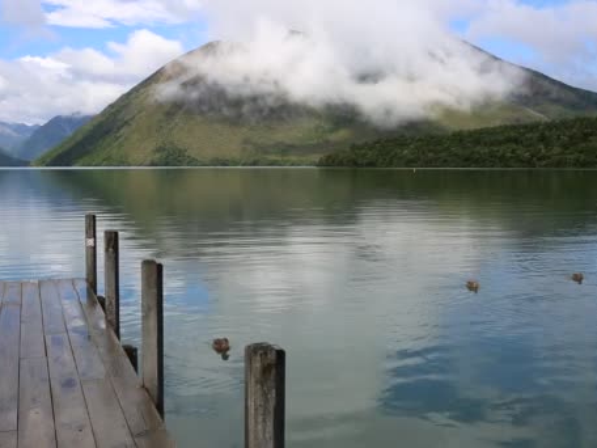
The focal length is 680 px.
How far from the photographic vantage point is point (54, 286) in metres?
16.6

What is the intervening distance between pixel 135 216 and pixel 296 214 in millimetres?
11741

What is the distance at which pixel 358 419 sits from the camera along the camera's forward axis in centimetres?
1193

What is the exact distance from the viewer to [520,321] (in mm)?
18884

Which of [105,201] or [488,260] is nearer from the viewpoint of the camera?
[488,260]

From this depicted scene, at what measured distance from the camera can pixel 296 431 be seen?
1127cm

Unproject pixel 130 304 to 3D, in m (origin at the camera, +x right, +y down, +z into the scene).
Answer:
(-4.92, 2.36, 19.83)

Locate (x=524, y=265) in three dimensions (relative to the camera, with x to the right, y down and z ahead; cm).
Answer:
(904, 165, 2783)

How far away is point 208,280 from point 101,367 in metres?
13.4

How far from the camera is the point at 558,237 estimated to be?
37.3 meters

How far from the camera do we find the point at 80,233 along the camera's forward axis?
123 feet

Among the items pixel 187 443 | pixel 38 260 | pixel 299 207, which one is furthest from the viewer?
pixel 299 207

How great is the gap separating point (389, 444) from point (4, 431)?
19.6 feet

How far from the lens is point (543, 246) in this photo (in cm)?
3347

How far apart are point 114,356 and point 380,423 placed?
183 inches

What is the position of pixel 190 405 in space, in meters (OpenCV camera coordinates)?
(-1.96, 3.30, 12.37)

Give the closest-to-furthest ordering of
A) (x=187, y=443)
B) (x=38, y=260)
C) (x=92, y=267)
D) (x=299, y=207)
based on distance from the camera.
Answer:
(x=187, y=443)
(x=92, y=267)
(x=38, y=260)
(x=299, y=207)

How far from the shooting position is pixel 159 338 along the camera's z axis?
387 inches

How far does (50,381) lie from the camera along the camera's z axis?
9.50 meters

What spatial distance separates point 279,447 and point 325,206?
53211mm

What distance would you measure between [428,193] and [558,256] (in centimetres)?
4974

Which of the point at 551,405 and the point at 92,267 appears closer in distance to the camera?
the point at 551,405

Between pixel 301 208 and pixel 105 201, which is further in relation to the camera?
pixel 105 201
